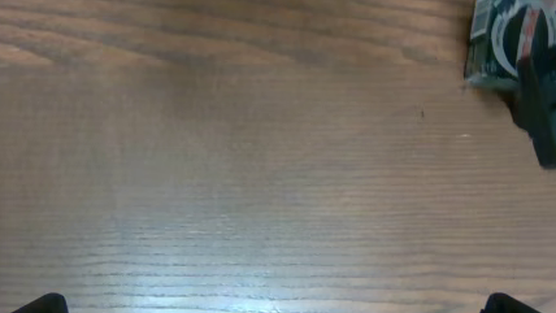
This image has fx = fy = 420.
How far away does the spot at pixel x=361, y=247 sit from the point where this was shot?
A: 629 millimeters
B: 1293 millimeters
C: 2659 millimeters
D: 306 millimeters
Answer: D
Given 100 millimeters, is the spot at pixel x=343, y=37 nearer the camera than that?
A: Yes
B: No
Answer: B
Distance of the spot at pixel x=526, y=261 from the lens?
A: 323 millimeters
B: 480 millimeters
Answer: A
What's the camera's distance to the spot at pixel x=434, y=312?
A: 196 millimeters
B: 313 millimeters
Answer: B
Where along the depth axis is the spot at pixel x=504, y=125, counting from the camera?
A: 171 millimeters
B: 602 millimeters
C: 321 millimeters
Answer: C
Find the distance between the spot at pixel x=260, y=234 and the spot at pixel x=526, y=261.
A: 208 millimeters
B: 89 millimeters
C: 319 millimeters
D: 136 millimeters
Answer: A
Give me the range from the camera to the spot at pixel x=491, y=146.
A: 165 millimeters
B: 319 millimeters
C: 85 millimeters
Answer: B
